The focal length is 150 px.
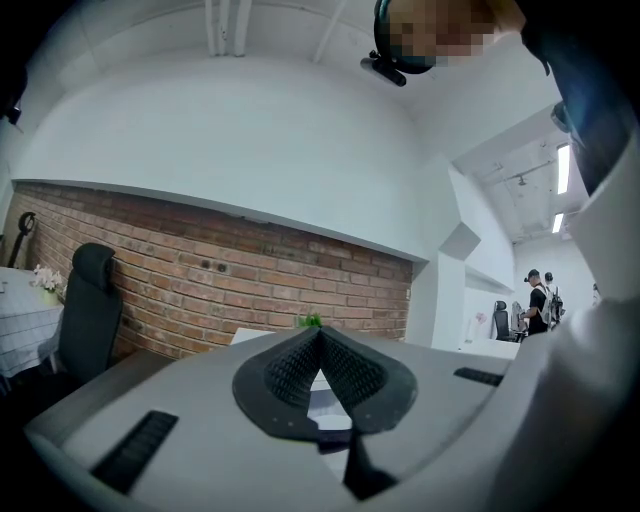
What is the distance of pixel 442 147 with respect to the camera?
2.704 feet

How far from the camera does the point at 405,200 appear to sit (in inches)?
31.76

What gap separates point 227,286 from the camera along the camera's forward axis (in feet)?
1.81

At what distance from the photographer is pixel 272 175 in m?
0.55

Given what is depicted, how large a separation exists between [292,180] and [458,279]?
3.945 feet

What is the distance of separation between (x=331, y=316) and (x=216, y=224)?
66.6 cm

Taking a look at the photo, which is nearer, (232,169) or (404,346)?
(404,346)

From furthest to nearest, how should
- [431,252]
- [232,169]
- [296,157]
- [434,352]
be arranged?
[431,252]
[296,157]
[232,169]
[434,352]

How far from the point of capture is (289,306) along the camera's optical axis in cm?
62.8

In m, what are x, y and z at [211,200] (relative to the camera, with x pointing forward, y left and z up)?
(0.456, 0.389, 0.195)

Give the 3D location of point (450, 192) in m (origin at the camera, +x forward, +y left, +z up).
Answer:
(0.733, -0.818, 0.391)

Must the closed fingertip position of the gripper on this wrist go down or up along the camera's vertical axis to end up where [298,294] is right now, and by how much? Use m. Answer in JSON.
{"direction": "down", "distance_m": 0.123}

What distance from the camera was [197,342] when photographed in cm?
46.5

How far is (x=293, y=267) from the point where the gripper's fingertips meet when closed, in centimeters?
56.4

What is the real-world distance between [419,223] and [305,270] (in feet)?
2.44

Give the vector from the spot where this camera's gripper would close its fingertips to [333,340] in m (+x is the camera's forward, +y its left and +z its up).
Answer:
(-0.022, -0.001, -0.001)

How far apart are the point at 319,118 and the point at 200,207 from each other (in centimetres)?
78.6

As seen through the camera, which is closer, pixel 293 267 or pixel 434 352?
pixel 434 352

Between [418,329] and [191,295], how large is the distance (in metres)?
1.19

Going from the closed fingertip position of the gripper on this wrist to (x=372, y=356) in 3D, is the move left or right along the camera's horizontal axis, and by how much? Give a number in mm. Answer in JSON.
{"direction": "right", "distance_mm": 18}

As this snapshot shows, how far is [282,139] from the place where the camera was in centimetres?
58.6

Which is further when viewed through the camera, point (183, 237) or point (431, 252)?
point (431, 252)

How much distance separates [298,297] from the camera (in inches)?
25.52

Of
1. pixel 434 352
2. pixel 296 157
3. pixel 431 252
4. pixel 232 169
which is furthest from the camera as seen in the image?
pixel 431 252

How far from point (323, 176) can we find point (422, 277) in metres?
0.83

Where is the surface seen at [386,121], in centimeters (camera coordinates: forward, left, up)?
(94.2, -54.7, 110.0)

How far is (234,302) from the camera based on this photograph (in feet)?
1.81
